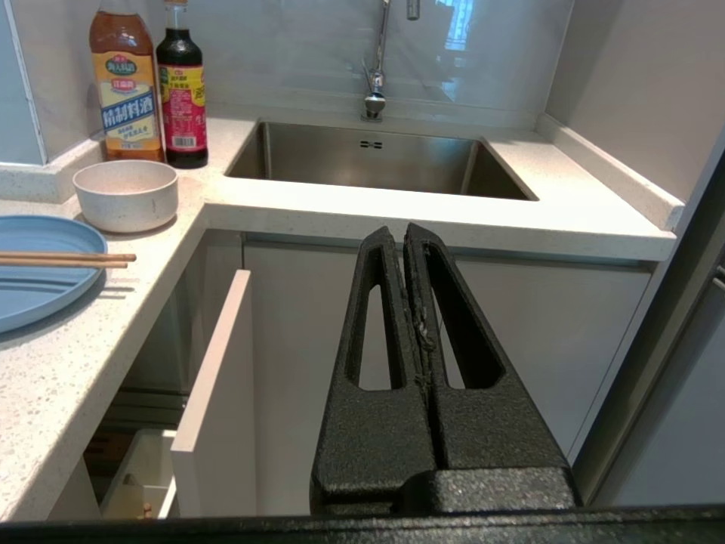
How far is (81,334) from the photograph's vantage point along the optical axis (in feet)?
1.31

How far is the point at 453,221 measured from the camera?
672 mm

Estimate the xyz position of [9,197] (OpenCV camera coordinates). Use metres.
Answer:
(-0.438, -0.092, 0.595)

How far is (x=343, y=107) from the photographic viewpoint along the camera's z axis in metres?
1.15

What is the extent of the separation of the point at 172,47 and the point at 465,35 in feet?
2.17

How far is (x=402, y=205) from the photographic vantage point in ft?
2.30

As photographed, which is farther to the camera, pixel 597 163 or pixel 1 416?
pixel 597 163

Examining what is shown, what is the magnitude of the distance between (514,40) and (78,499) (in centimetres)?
112.6

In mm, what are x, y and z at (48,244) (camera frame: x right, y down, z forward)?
(-323, -28, 494)

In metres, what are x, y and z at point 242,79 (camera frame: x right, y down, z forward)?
(-0.274, -0.433, 1.106)

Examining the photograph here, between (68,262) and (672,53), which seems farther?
(672,53)

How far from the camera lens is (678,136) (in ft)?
2.27

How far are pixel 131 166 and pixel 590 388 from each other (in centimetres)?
82.4

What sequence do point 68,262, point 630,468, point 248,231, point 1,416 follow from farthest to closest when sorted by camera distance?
point 630,468 → point 248,231 → point 68,262 → point 1,416

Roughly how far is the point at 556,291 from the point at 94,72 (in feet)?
2.38

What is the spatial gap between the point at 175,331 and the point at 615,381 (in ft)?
2.47

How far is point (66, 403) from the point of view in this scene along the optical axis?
0.34m

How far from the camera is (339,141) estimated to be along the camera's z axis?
109.4cm

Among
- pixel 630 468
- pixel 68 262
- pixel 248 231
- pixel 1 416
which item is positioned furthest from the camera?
pixel 630 468

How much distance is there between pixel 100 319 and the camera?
417 mm

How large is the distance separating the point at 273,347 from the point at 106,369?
41.6 centimetres

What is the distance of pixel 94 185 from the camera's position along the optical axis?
574mm

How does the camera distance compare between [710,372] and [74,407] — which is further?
[710,372]
